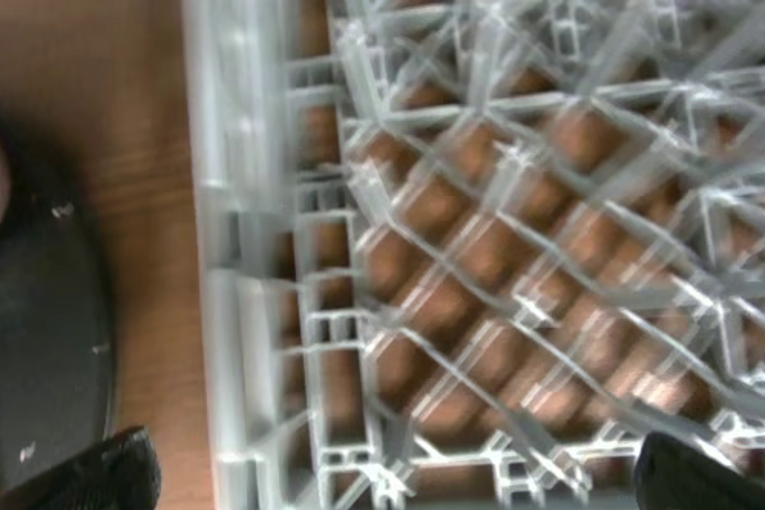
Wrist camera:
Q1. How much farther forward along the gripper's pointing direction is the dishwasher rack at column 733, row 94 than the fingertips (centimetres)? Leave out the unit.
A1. 18.7

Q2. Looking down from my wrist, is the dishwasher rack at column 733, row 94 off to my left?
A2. nope

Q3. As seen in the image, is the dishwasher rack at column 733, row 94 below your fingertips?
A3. nope

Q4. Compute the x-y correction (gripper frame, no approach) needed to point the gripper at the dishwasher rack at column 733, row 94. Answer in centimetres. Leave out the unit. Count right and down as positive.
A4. [16.8, -5.1]

